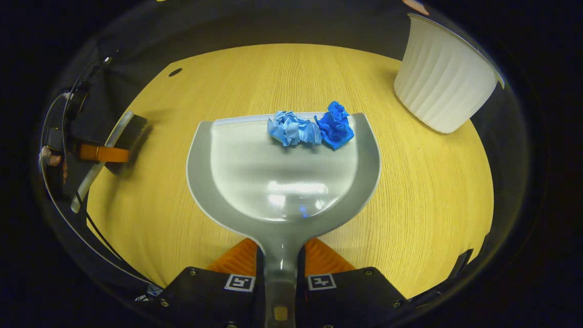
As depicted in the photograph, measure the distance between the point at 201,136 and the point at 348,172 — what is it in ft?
0.500

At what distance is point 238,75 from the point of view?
0.889 ft

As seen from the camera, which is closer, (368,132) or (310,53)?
(368,132)

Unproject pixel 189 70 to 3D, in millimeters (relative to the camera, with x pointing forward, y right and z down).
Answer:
(301, -264, -285)

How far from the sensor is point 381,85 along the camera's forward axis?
0.877 feet

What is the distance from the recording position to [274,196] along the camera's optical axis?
5.69 inches

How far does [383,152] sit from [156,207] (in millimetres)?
324

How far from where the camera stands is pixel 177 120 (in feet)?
0.728

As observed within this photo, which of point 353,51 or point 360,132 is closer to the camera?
point 360,132

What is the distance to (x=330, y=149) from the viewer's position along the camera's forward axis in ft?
0.512

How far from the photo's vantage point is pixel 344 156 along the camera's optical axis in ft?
0.501

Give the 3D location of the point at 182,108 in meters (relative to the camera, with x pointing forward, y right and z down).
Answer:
(0.234, -0.199, -0.117)

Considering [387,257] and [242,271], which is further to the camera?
[387,257]

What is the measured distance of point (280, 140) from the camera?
15.1cm

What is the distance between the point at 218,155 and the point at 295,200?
0.093 m

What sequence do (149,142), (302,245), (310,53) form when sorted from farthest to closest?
1. (310,53)
2. (149,142)
3. (302,245)

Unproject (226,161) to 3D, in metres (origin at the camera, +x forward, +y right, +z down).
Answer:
(0.153, -0.064, -0.002)

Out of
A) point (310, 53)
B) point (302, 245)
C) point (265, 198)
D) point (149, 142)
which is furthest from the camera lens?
point (310, 53)

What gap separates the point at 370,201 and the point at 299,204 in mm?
91

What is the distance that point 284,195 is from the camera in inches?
5.70

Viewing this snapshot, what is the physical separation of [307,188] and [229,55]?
1.444 feet

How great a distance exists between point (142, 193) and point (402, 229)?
365 millimetres

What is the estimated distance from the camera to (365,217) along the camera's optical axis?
0.162 m
